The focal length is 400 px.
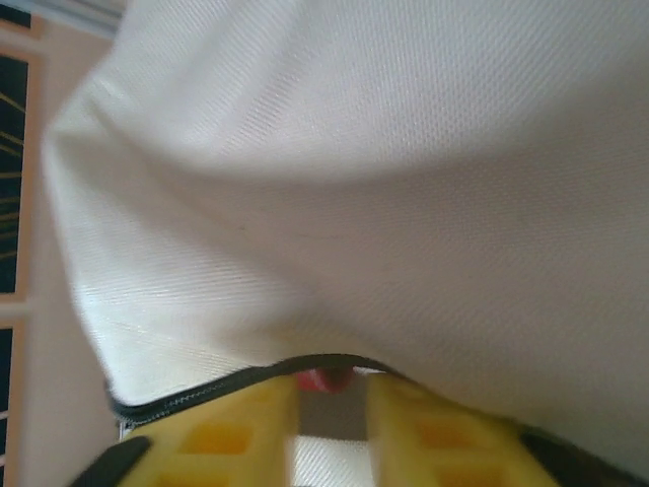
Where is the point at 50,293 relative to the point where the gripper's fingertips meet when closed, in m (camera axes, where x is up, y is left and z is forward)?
(-0.026, 0.364, 0.431)

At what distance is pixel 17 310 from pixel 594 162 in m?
0.624

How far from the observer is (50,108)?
1.765 ft

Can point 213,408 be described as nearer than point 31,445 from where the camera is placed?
Yes

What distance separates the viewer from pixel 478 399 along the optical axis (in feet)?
0.239

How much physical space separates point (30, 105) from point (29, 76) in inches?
1.52

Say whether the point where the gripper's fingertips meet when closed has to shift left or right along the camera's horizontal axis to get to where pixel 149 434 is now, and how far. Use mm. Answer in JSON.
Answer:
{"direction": "left", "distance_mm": 30}

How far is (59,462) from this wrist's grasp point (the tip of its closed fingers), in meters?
0.601

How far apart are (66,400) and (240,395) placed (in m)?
0.577

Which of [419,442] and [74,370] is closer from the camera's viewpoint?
[419,442]

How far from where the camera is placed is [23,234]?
20.17 inches

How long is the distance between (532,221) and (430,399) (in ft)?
0.122

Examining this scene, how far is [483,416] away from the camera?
6.9cm

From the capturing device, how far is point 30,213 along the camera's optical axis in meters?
0.518

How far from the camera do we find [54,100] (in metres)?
0.541

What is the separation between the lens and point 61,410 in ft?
1.709

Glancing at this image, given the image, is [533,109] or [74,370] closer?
[533,109]

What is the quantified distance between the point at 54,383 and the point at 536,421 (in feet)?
2.010

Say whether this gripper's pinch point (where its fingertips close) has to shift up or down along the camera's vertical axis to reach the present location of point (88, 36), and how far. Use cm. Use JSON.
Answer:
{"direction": "up", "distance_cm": 33.8}

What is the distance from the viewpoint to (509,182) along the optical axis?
0.227 feet

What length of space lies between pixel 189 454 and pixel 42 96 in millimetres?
638

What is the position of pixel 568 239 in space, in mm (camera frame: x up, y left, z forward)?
(1, -41, 67)

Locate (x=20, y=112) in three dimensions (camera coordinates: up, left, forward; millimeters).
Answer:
(178, 398, 520)

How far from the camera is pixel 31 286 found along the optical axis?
51.3 centimetres

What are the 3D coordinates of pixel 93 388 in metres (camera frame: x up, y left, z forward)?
(-0.191, 0.314, 0.542)
